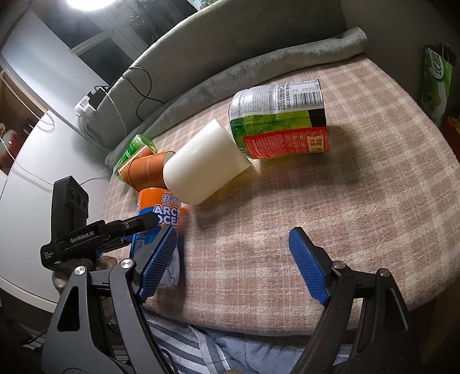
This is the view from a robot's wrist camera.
[request] Width across the white cup, please. (Unit: mm)
[reply] 65 millimetres
[request] The white cup and the grey blanket at [253, 72]: which one is nearer to the camera?
[reply] the white cup
